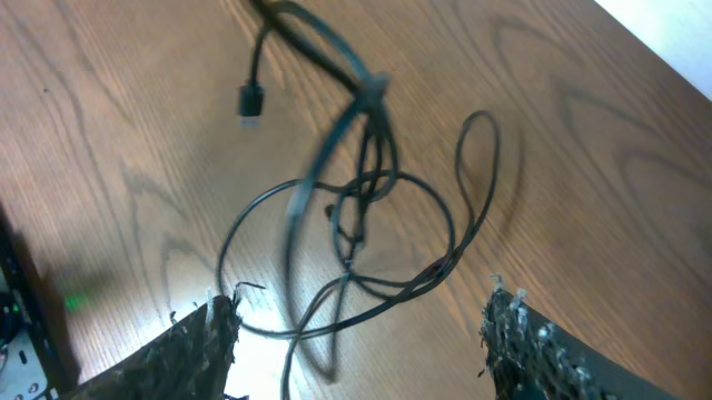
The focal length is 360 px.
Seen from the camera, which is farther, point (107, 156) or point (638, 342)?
point (107, 156)

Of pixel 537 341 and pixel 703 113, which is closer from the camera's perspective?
pixel 537 341

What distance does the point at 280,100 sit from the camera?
0.439m

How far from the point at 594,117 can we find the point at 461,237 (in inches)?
7.70

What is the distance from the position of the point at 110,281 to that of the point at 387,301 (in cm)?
32.4

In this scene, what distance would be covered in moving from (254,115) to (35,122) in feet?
1.018

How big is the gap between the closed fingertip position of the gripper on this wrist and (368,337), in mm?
297

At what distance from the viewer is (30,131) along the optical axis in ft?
1.570

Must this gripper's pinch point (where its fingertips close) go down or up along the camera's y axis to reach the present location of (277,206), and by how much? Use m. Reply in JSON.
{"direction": "up", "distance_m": 0.025}

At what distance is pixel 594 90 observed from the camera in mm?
392

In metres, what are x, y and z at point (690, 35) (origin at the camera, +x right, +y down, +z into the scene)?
(0.333, -0.161, 0.354)

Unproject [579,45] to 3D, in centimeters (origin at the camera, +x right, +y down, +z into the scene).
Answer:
(25.7, -17.3, 40.5)

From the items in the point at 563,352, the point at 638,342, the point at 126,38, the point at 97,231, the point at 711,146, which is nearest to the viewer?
the point at 563,352

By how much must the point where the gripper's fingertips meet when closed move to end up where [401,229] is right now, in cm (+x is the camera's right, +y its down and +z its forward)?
(5.2, -0.1, 29.4)

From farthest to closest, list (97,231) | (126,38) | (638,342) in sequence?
(126,38), (97,231), (638,342)

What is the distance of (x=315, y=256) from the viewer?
15.53 inches

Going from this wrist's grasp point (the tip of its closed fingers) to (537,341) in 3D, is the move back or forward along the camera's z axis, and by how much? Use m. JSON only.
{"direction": "back", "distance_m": 0.024}

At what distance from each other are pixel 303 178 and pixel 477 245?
20.3 centimetres

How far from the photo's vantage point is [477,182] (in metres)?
0.388

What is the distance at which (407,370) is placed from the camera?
359mm

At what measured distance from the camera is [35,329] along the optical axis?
0.403 meters

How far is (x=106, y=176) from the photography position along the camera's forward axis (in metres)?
0.450

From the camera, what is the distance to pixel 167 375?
67 millimetres

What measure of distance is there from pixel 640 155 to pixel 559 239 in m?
0.125

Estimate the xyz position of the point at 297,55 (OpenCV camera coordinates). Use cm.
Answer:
(-6.8, -17.8, 44.9)

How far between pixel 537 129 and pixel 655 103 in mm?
124

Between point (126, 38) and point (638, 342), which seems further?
point (126, 38)
